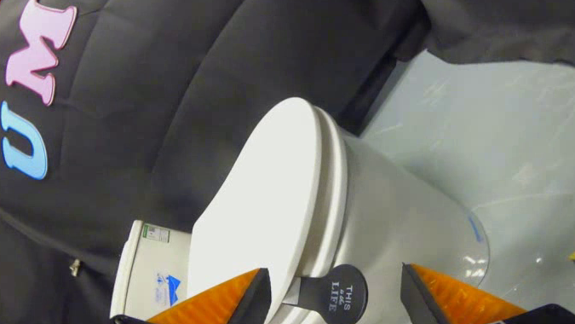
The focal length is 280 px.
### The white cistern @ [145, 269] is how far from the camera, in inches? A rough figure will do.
18 inches

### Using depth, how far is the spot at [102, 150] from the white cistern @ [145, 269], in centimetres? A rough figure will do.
52 centimetres

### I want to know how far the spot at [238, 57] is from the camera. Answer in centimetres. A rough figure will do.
66 centimetres

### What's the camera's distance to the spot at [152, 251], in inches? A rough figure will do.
20 inches

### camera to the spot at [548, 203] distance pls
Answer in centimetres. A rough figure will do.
33 centimetres

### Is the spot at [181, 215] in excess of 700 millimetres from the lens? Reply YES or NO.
YES

